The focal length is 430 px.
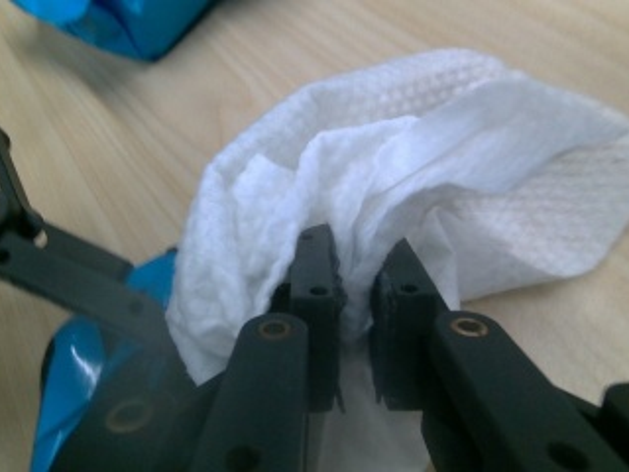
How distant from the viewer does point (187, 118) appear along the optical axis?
0.552ft

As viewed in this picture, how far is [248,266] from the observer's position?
7.9cm

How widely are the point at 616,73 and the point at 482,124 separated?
0.219 ft

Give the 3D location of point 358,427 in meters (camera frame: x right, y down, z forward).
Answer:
(0.009, 0.037, 0.083)

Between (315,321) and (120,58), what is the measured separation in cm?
18.6

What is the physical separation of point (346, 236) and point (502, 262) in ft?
0.109

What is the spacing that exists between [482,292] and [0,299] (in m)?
0.170

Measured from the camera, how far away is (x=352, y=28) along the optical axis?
0.162 m

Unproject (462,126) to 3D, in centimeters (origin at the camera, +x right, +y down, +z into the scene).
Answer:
(3.1, -2.3, 9.1)

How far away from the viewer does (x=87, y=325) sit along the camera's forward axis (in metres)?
0.113

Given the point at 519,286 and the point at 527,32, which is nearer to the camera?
the point at 519,286

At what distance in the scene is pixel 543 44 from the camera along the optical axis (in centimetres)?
13.6

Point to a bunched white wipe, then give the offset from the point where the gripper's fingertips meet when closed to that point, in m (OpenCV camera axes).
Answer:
(443,148), offset (0.020, -0.025, -0.023)

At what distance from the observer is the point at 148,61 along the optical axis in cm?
19.0

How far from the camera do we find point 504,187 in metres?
0.093

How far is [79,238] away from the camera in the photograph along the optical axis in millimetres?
90

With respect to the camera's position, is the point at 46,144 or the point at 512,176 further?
the point at 46,144
